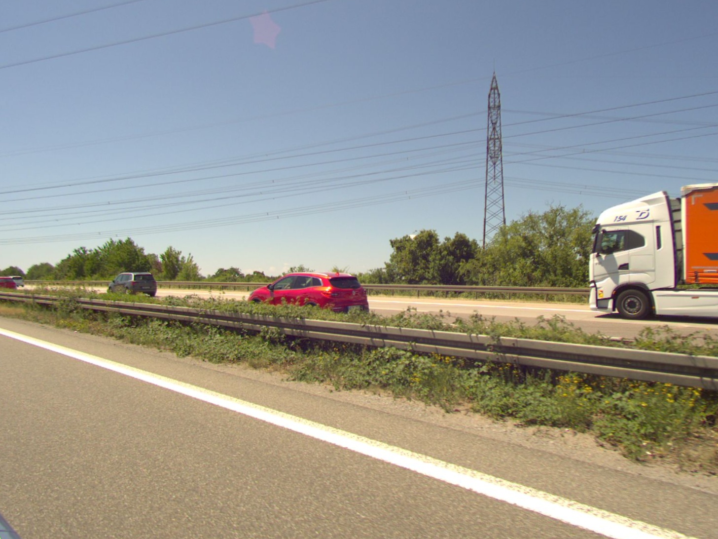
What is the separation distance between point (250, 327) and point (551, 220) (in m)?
36.0

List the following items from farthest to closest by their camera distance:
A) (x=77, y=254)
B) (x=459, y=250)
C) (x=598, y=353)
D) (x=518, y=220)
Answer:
(x=77, y=254)
(x=518, y=220)
(x=459, y=250)
(x=598, y=353)

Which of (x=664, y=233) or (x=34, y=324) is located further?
(x=34, y=324)

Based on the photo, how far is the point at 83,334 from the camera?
12975 millimetres

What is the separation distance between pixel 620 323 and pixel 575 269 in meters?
15.0

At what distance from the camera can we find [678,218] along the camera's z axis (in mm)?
14689

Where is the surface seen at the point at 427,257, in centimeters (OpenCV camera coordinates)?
(484, -79, 3439)

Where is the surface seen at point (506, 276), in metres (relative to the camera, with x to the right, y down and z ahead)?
(8.76, 0.42, 28.97)

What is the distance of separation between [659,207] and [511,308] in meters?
7.17

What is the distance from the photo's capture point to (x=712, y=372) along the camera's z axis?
4507 mm

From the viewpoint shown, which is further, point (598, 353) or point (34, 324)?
point (34, 324)

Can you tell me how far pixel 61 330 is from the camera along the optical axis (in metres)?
13.8

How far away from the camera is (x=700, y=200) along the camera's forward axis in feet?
47.1

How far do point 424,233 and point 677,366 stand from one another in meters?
31.6

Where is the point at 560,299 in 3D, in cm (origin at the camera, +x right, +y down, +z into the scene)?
(1066, 153, 2567)

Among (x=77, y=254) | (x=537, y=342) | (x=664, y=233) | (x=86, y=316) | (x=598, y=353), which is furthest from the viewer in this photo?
(x=77, y=254)

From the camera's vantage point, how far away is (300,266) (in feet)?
144

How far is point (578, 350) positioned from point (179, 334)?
350 inches

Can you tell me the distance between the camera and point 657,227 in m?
15.0

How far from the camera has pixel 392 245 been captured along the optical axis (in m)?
36.3

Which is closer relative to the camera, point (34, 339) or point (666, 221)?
point (34, 339)

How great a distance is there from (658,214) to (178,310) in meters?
14.2

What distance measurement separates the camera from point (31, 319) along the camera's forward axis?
17119mm
